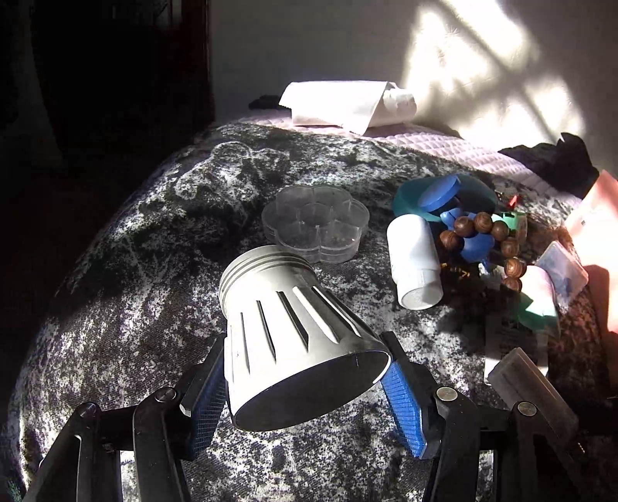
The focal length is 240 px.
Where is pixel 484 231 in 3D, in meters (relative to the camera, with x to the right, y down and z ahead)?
(0.168, -0.027, 0.229)

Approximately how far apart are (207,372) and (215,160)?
0.330 metres

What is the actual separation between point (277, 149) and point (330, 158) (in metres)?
0.079

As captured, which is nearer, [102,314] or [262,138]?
[102,314]

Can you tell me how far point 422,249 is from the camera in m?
0.220

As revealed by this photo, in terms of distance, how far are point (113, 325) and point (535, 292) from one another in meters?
0.397

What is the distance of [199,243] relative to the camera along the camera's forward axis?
0.252m

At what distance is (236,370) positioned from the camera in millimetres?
84

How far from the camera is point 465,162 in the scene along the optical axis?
0.425 metres

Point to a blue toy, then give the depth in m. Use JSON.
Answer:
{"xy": [475, 246], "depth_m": 0.242}

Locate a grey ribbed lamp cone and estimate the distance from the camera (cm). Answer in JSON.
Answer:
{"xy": [294, 332], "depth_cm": 8.7}

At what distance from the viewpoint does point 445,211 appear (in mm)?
246

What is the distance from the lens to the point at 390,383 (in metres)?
0.091

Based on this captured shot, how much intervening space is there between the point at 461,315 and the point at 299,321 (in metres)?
0.196

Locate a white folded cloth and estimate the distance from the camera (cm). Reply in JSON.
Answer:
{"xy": [348, 102], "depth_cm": 40.4}

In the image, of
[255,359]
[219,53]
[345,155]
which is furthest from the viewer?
[219,53]

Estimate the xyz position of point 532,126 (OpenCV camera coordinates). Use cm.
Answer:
(55.5, -33.2, 47.2)

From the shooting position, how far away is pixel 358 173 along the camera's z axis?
0.344 metres

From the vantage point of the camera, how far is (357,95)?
0.404m

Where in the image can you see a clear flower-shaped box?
[315,221]

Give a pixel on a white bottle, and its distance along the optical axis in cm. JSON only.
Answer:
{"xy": [413, 262], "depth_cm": 21.4}

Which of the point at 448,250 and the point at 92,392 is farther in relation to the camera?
the point at 448,250

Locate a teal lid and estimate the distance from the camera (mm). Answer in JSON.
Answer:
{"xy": [410, 196], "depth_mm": 280}
